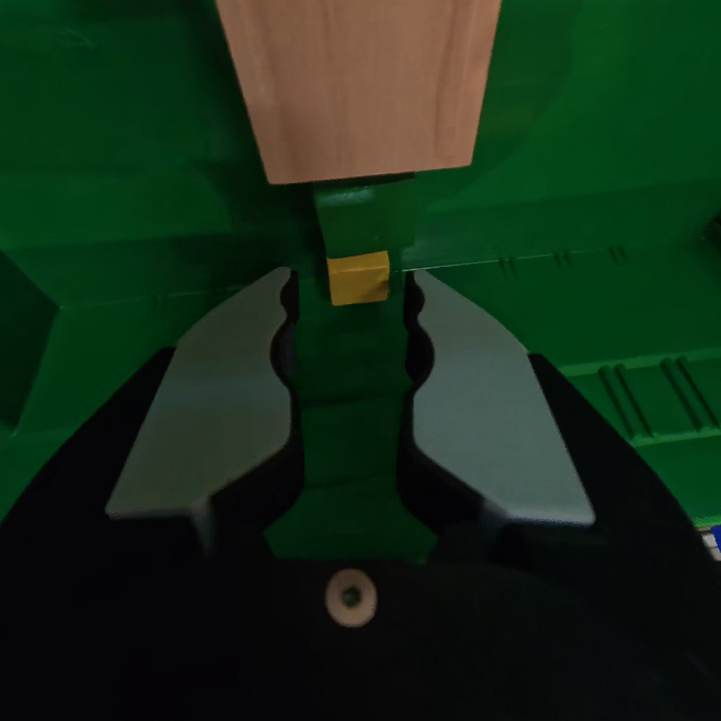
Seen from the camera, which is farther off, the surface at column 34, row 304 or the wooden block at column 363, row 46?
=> It's the surface at column 34, row 304.
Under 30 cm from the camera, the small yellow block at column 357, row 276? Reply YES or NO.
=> YES
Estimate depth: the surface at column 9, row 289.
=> It's about 14 cm away.
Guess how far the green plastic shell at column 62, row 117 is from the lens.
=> The depth is 10 cm.
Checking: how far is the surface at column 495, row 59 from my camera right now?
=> The surface at column 495, row 59 sits about 10 cm away.
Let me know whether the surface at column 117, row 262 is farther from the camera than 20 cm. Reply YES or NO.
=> NO
